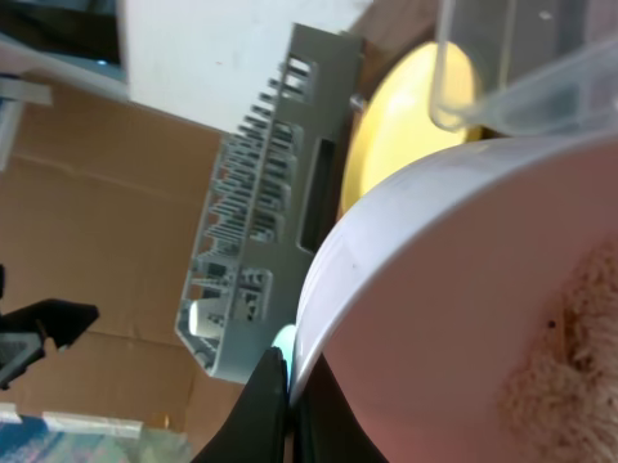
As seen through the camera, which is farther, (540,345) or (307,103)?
(307,103)

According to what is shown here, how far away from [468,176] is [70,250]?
1.12 m

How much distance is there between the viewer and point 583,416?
0.13 meters

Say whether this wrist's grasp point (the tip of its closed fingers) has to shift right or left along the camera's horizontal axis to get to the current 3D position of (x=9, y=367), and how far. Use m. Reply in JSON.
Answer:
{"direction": "left", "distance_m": 0.278}

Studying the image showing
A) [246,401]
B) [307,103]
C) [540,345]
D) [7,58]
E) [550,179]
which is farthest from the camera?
[7,58]

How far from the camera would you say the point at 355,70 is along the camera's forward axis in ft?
1.87

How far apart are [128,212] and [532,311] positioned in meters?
1.07

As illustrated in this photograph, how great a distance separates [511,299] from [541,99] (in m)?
0.07

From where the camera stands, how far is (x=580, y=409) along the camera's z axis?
13.0cm

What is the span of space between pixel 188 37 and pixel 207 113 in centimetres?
32.0

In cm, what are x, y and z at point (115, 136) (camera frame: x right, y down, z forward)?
(-51.0, -24.9, 106.8)

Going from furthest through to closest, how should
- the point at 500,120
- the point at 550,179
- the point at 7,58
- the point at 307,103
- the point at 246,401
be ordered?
1. the point at 7,58
2. the point at 307,103
3. the point at 500,120
4. the point at 550,179
5. the point at 246,401

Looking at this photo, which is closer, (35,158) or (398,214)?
(398,214)

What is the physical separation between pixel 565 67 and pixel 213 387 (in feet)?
2.87

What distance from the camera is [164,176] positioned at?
1104 millimetres

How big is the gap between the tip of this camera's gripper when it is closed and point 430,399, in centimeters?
6.7

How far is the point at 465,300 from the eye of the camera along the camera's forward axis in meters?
0.14

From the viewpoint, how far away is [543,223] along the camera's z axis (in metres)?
0.12

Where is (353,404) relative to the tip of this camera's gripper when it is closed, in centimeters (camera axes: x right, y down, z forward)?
(1.9, 1.8, 3.3)

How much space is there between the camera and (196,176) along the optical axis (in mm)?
1137

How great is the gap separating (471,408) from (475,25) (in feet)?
0.54

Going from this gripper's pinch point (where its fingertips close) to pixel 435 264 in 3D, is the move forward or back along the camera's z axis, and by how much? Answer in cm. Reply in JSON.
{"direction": "forward", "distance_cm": 3.3}

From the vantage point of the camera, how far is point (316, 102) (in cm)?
54.5

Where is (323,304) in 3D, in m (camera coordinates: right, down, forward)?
(0.003, 0.015, 0.086)

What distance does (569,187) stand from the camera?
0.12 m

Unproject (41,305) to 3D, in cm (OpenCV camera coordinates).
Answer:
(-31.8, 8.8, 47.8)
